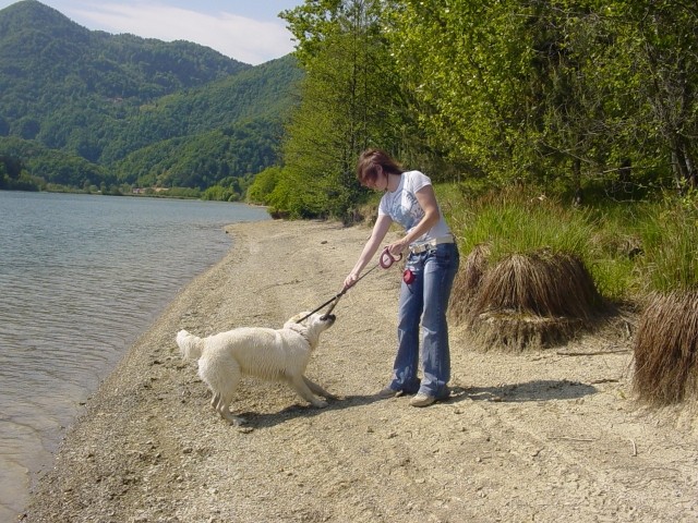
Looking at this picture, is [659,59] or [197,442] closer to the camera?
[197,442]

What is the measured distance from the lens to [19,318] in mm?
13977

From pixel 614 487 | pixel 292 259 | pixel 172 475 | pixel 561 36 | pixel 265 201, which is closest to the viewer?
pixel 614 487

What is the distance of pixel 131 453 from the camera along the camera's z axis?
632cm

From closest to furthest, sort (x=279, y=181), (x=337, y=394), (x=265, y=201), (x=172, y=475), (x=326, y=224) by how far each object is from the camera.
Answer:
(x=172, y=475), (x=337, y=394), (x=326, y=224), (x=279, y=181), (x=265, y=201)

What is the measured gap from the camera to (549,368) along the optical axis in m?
7.01

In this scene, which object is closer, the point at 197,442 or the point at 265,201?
the point at 197,442

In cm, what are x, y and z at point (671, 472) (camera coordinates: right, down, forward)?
(226, 148, 441)

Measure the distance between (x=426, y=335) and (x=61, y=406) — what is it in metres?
5.09

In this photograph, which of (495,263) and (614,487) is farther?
(495,263)

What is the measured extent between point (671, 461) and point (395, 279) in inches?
345

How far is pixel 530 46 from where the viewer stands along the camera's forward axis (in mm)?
13828

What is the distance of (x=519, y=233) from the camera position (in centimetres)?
855

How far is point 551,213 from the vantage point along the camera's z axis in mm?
9453

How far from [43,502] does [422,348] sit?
12.3 ft

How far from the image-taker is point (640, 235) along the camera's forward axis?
939 cm

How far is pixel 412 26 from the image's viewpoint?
59.8ft

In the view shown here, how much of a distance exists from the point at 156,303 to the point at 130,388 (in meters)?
8.16

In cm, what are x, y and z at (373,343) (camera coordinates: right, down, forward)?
(36, 121, 924)

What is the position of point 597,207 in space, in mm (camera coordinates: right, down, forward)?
(5062, -1101, 12852)

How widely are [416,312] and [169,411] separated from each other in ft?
10.5

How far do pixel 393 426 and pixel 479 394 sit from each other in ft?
3.53

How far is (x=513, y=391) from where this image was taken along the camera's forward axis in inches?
254
